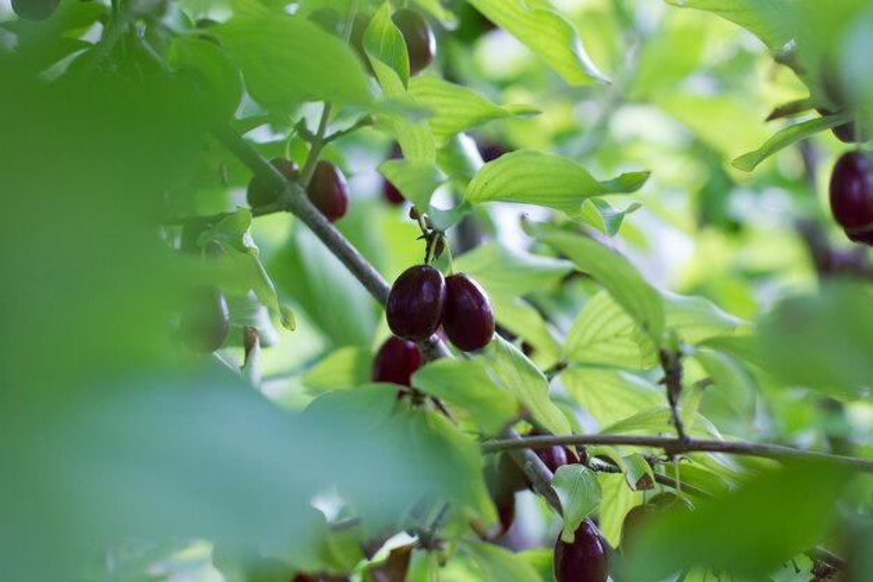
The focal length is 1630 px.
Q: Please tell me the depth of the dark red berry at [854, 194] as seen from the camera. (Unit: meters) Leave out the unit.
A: 0.407
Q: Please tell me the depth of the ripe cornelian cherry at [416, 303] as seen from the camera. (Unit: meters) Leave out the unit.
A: 0.378
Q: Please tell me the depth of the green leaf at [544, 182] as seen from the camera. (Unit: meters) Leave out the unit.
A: 0.378
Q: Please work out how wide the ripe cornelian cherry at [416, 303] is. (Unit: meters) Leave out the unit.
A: 0.013
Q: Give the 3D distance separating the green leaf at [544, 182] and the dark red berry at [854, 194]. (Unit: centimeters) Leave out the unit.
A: 8.4
